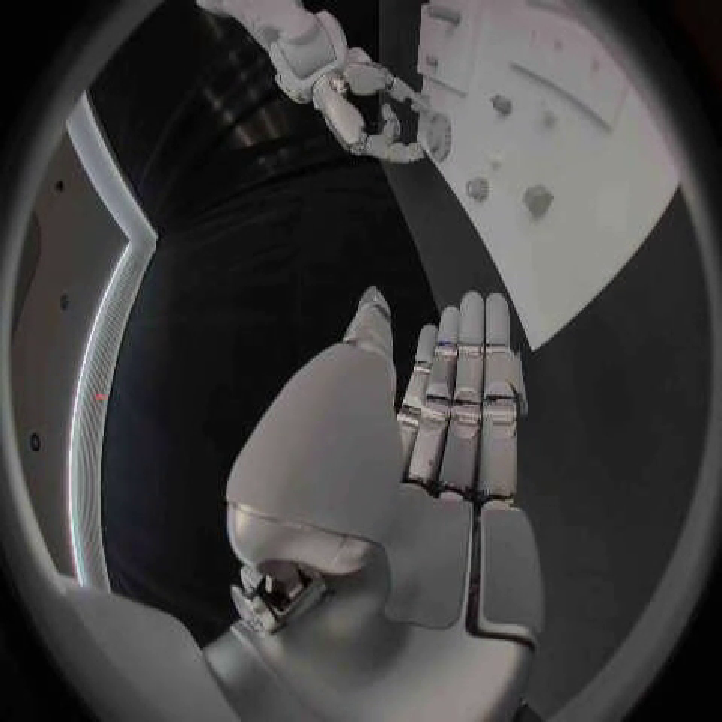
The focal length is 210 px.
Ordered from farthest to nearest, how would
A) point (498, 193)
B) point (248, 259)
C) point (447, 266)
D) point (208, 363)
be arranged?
1. point (248, 259)
2. point (208, 363)
3. point (447, 266)
4. point (498, 193)

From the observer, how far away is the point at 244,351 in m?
0.74

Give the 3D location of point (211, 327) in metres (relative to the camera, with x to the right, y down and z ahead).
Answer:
(-0.718, -0.119, 0.804)

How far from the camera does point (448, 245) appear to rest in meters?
0.31

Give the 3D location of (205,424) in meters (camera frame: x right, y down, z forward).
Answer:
(-0.601, 0.202, 0.624)

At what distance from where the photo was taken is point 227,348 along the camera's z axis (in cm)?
75.4

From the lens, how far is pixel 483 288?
239mm

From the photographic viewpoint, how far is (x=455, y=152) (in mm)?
218

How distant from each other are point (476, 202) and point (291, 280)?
0.82m

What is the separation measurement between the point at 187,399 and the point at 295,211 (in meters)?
1.04

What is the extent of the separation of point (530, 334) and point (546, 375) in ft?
0.12

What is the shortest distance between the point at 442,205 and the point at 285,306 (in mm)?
697

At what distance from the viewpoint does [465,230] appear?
254 millimetres

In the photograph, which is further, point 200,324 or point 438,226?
point 200,324

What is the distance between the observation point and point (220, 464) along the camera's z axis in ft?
1.86

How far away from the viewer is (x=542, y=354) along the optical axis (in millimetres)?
150

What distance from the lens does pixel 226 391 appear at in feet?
2.22

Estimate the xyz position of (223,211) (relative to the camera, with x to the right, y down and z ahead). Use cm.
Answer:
(-113.6, -95.4, 126.3)

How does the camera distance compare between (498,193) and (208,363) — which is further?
(208,363)

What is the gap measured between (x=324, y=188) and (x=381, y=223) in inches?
22.57

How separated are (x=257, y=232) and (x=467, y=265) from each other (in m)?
1.24

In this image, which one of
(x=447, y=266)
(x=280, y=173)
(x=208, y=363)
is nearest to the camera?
(x=447, y=266)

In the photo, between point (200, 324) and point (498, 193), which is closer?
point (498, 193)
